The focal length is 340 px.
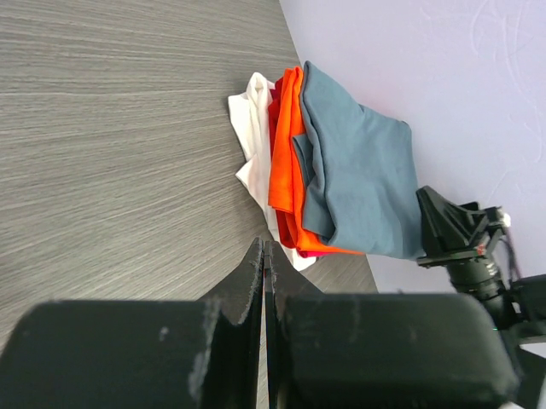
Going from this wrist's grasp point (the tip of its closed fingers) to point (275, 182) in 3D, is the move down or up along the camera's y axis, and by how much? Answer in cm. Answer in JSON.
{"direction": "up", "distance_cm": 4.2}

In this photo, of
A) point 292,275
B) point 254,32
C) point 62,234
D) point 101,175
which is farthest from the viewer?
point 254,32

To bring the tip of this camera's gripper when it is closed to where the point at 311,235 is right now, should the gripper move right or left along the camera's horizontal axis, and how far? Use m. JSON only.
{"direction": "right", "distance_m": 0.041}

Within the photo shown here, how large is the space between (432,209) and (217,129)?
0.850ft

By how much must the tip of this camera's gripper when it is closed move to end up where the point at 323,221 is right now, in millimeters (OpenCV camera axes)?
(52, -4, 180)

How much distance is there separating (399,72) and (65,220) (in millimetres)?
503

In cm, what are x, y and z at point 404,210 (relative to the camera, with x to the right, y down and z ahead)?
(17.0, 0.6, 43.4)

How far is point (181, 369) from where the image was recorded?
30 millimetres

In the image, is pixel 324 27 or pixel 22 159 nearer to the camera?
pixel 22 159

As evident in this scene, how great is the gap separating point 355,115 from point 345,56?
0.206 metres

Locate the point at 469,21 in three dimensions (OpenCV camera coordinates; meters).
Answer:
(0.270, -0.255, 0.456)

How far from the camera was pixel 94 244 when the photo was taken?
0.783 feet

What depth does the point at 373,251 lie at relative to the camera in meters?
0.371

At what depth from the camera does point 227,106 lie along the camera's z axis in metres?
0.381

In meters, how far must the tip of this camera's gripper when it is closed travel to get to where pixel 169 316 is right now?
0.117

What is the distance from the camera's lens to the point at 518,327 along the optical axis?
385 mm

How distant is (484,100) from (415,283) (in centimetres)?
31.9

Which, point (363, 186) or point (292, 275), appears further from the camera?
point (363, 186)

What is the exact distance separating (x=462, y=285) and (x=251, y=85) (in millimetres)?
350

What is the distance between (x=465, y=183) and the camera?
20.30 inches

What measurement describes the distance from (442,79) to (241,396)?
21.66 inches

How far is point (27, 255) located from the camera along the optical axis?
0.207 m

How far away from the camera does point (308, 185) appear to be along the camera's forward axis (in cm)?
33.6

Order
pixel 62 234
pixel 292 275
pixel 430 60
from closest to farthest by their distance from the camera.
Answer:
pixel 292 275, pixel 62 234, pixel 430 60

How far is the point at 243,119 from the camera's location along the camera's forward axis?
380 mm

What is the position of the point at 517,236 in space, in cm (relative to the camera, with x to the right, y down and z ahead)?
(36.5, 4.5, 49.6)

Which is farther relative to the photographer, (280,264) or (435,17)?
(435,17)
